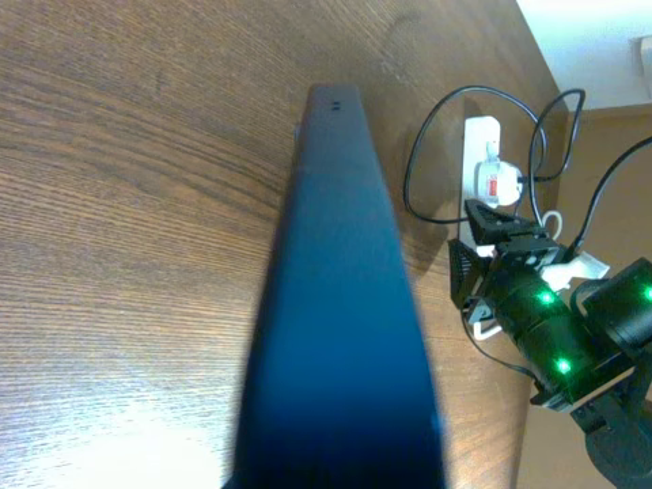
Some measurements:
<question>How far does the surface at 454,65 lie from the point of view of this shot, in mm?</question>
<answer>501mm</answer>
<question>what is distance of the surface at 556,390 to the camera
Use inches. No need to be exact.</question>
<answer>14in</answer>
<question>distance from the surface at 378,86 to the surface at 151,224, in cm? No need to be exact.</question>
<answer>24cm</answer>
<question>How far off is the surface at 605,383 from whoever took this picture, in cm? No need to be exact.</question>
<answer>33cm</answer>
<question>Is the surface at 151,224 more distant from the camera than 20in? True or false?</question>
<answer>false</answer>
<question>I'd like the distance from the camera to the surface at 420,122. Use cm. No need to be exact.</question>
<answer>45cm</answer>
